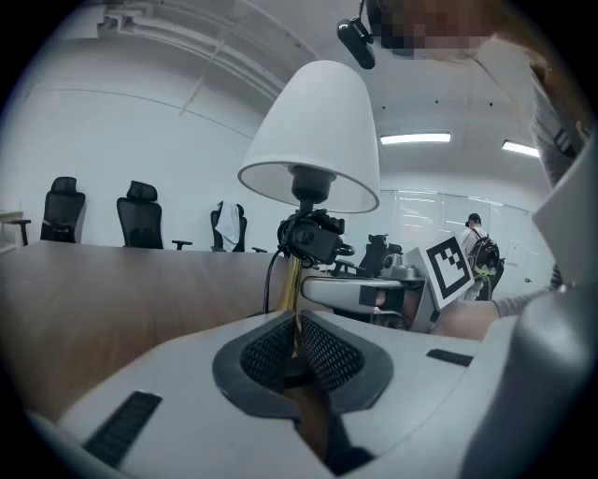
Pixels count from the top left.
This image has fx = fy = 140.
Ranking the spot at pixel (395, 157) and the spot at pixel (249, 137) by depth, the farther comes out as the spot at pixel (395, 157).
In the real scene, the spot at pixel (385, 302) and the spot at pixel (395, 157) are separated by 3.98 m, point to point.
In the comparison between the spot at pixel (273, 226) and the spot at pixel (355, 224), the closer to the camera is the spot at pixel (273, 226).
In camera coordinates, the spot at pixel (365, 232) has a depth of 3.15 m.
